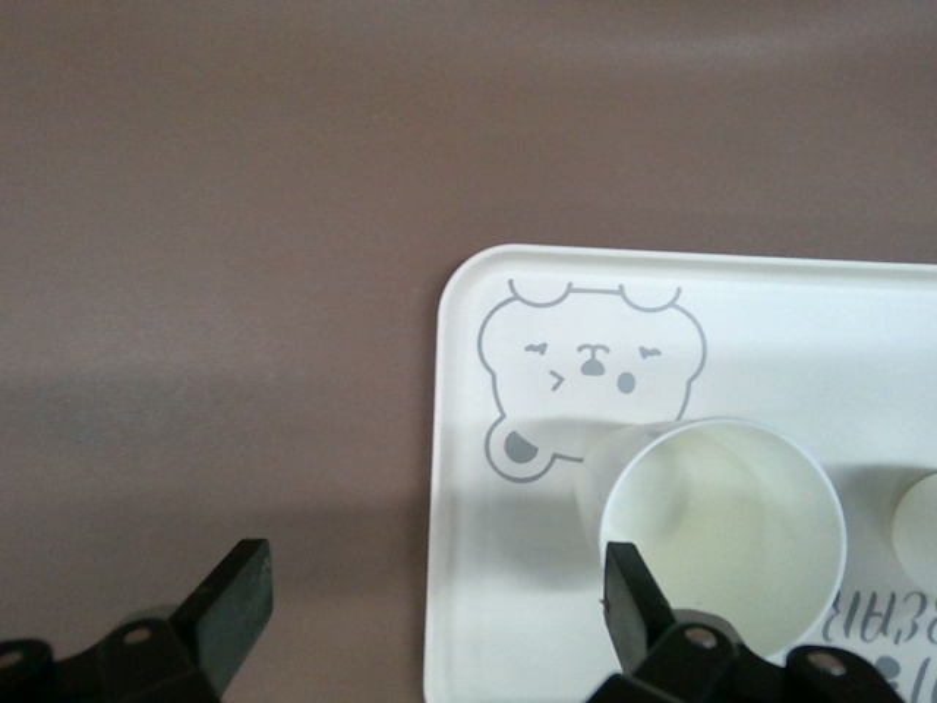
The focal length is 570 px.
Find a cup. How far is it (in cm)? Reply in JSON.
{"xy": [915, 513], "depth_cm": 24.9}
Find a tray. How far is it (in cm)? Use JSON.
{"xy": [564, 344], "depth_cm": 25.6}
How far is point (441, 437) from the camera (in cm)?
25.2
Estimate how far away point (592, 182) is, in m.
0.261
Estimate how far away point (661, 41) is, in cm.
26.3
